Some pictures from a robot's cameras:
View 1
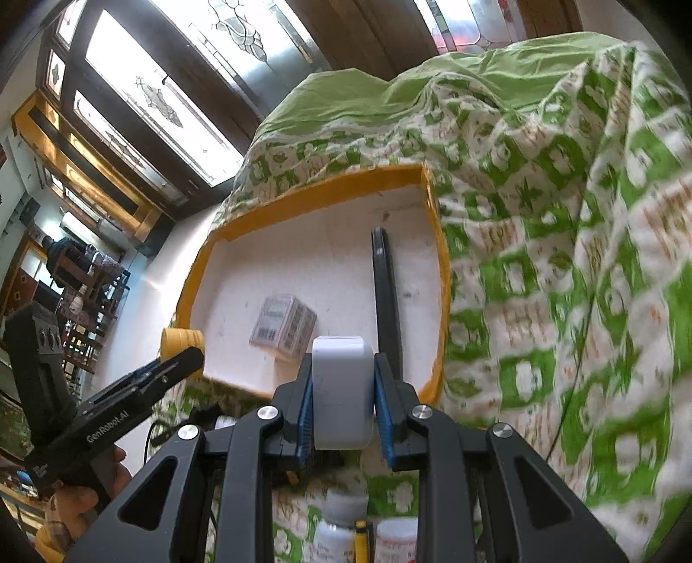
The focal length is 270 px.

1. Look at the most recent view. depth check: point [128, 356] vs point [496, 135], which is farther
Point [128, 356].
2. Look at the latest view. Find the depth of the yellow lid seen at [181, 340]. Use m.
0.175 m.
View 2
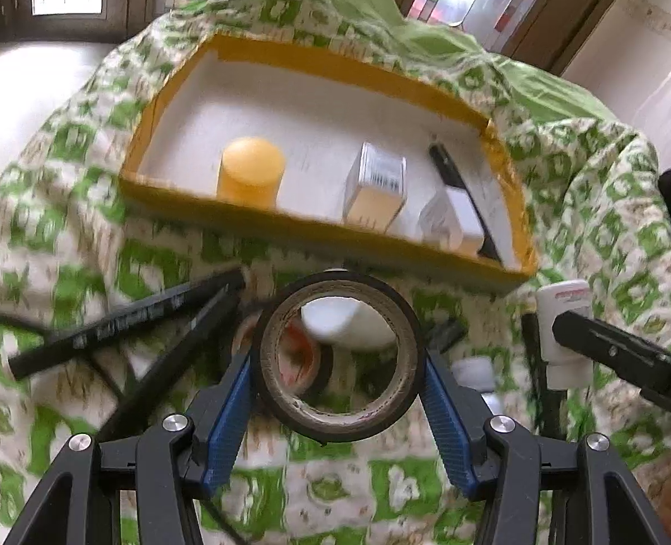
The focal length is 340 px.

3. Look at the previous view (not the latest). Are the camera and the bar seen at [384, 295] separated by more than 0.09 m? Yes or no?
Yes.
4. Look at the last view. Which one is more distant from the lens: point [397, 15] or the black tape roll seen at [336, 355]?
Point [397, 15].
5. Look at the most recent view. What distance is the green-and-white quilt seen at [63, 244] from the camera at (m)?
0.148 m.
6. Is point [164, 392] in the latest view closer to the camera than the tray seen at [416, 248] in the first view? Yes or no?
Yes.
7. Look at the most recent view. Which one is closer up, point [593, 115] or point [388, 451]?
Point [388, 451].
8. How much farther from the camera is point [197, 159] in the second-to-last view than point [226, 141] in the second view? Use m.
1.250 m.
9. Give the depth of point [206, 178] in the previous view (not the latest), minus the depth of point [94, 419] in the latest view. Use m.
1.546 m.
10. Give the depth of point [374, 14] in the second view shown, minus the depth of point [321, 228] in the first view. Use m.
0.116 m.
